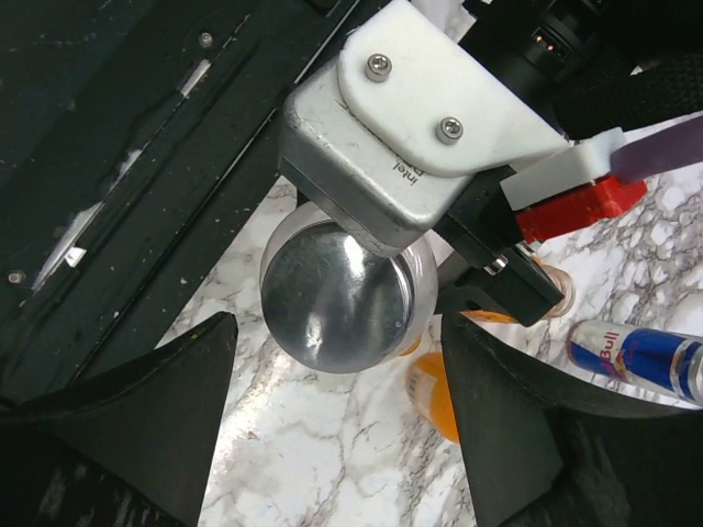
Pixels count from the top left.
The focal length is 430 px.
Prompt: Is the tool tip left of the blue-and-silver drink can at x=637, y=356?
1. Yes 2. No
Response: 1

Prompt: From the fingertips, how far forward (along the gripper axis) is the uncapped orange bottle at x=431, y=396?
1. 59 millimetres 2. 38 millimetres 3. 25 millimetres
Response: 1

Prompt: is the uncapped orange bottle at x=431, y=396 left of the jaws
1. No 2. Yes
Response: 1

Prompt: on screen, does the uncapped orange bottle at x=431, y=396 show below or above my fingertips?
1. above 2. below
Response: 2

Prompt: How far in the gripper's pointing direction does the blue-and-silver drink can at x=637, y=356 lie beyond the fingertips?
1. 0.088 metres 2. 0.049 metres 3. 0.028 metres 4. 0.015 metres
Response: 1

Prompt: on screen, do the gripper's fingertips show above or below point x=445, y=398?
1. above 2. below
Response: 1

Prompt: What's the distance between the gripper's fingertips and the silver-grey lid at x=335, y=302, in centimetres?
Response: 0.9 centimetres.

